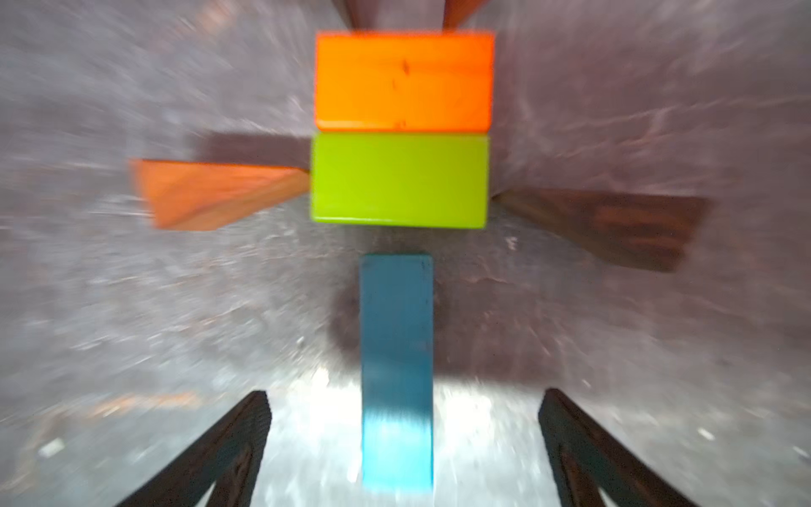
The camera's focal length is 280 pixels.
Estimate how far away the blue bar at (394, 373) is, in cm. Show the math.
True size: about 2.9 cm
Edge pixels: (361, 374), (432, 373)
Size in pixels = sqrt((432 - 361)^2 + (374 - 373)^2) = 71 px
Distance from the camera = focal length * true size / size in pixels = 280 * 2.9 / 71 = 11.4 cm
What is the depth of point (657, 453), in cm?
12.4
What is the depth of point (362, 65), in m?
0.097
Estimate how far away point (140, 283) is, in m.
0.137
